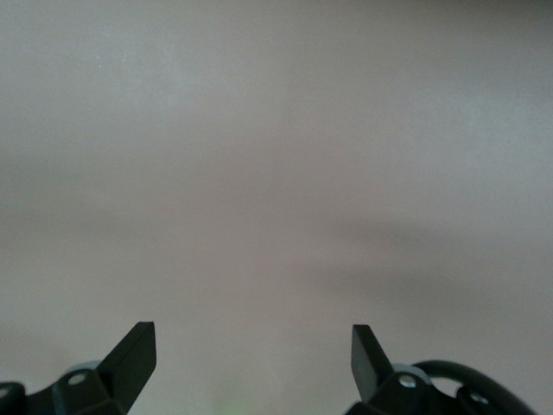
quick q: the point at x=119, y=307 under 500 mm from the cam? No
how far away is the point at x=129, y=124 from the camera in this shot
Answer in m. 0.53 m
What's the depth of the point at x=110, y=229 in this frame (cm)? 57 cm
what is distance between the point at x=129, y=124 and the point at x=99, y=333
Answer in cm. 39 cm
